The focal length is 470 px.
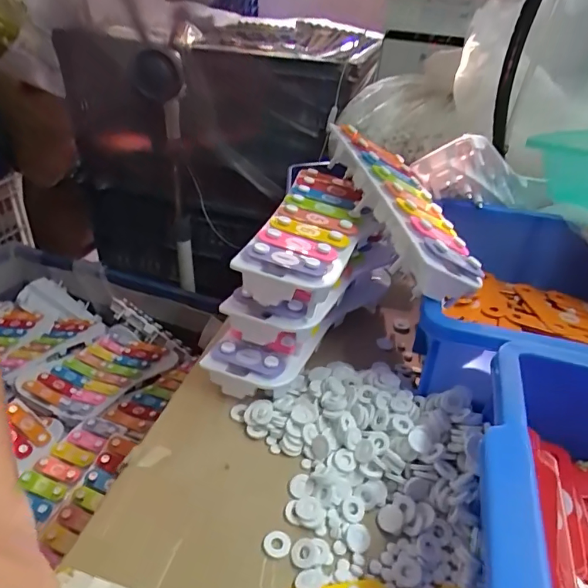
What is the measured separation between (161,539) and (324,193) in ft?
1.008

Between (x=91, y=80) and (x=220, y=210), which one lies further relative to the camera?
(x=220, y=210)

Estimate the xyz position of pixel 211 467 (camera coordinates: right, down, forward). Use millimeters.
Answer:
(-56, 119, 321)

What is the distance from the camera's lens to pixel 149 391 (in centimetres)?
83.7

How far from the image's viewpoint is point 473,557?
0.887ft

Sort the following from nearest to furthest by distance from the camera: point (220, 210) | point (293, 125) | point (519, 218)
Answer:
1. point (519, 218)
2. point (293, 125)
3. point (220, 210)

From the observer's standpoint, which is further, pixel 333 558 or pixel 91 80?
pixel 91 80

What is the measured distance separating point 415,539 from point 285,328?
15.5 cm

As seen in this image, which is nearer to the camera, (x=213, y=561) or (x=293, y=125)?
(x=213, y=561)

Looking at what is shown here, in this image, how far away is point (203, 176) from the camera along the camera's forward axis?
1.267 metres

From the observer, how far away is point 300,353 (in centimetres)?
36.4

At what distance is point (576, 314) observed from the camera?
473 mm

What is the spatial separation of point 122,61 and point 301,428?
108.3 cm

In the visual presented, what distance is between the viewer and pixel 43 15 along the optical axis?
120.7 centimetres

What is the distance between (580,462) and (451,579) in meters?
0.119

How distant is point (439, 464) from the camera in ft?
0.984

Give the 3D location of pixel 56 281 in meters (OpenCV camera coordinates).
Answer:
(-0.556, -0.029, 1.095)

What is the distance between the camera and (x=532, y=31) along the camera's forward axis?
47.7 centimetres

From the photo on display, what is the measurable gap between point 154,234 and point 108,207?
0.193 metres

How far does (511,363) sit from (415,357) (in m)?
0.140

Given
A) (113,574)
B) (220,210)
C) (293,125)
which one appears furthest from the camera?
(220,210)

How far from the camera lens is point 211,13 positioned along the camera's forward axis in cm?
136.9

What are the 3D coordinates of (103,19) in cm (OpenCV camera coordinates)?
(-35.3, -51.0, 86.9)
